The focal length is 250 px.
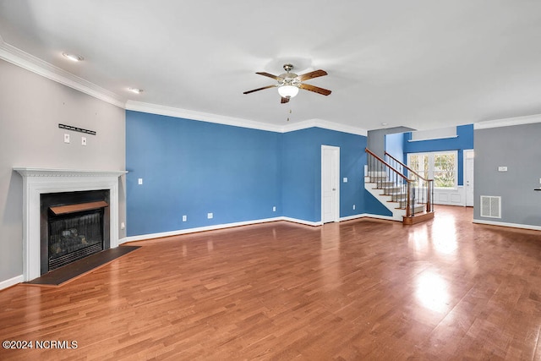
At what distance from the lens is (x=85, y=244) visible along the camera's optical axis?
3926mm

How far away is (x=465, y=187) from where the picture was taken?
10.1 metres

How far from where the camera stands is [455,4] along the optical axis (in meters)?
2.09

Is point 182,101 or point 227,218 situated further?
point 227,218

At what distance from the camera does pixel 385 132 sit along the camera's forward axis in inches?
343

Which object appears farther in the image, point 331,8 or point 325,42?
point 325,42

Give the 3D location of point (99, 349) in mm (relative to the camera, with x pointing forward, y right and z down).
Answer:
(1845, -1279, 1263)

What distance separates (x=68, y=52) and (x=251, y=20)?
7.54 ft

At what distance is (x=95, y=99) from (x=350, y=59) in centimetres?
406

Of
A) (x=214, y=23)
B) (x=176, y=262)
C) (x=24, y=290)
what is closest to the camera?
(x=214, y=23)

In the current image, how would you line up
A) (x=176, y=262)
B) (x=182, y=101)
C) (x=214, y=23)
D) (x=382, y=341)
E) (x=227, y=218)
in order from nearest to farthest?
(x=382, y=341), (x=214, y=23), (x=176, y=262), (x=182, y=101), (x=227, y=218)

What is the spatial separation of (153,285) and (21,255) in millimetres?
1674

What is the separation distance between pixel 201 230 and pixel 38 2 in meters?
4.47

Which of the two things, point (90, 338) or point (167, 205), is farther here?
point (167, 205)

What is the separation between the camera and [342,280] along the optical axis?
309 cm

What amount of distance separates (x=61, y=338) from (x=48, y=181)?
7.31 feet

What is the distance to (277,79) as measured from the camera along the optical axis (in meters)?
3.11

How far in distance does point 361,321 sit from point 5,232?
13.0 ft

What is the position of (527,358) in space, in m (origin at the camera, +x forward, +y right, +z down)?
(1.77, 1.84, 1.27)

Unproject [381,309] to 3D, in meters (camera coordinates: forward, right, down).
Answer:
(2.40, 1.08, 1.26)

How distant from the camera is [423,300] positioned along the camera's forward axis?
2580 millimetres

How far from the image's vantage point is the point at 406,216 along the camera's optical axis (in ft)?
22.3

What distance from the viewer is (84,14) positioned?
2.24m
